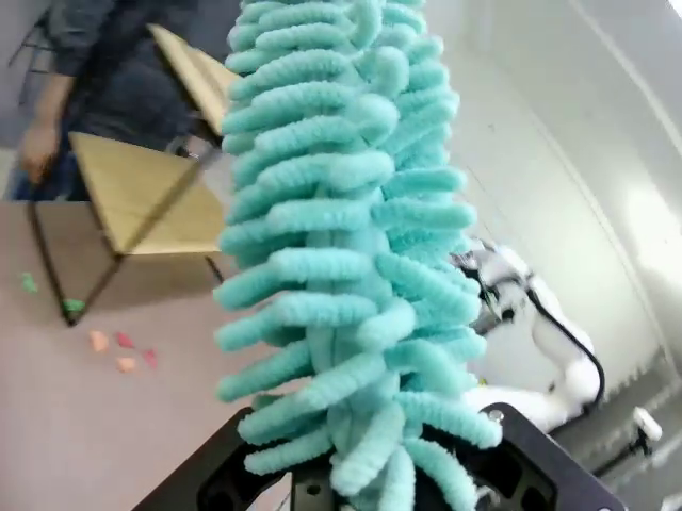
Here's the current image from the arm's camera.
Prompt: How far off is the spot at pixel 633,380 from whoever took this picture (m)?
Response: Estimated at 2.592 metres.

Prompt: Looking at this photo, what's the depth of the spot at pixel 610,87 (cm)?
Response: It's roughly 170.5 centimetres from the lens.

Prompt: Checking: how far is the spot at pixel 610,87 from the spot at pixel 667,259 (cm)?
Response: I'd say 130.7 centimetres.

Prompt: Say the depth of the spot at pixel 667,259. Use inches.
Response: About 82.6 inches from the camera.

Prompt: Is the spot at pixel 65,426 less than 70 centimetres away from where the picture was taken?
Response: yes

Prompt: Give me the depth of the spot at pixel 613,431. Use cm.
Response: I'd say 234.5 centimetres.

